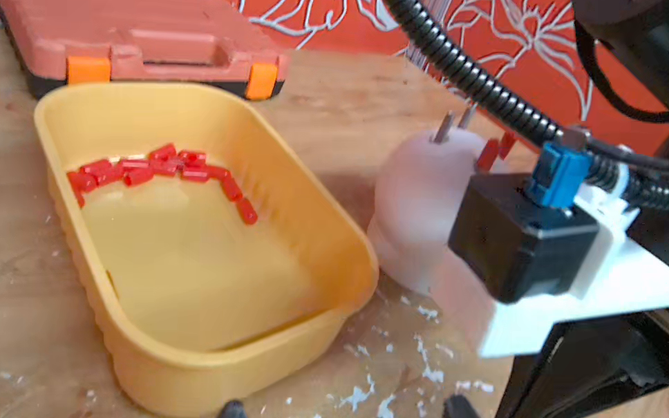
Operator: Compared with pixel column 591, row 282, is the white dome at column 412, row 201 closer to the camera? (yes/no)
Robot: no
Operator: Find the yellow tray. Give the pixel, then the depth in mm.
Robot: column 244, row 365, 237 mm
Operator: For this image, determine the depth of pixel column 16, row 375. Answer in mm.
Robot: 250 mm
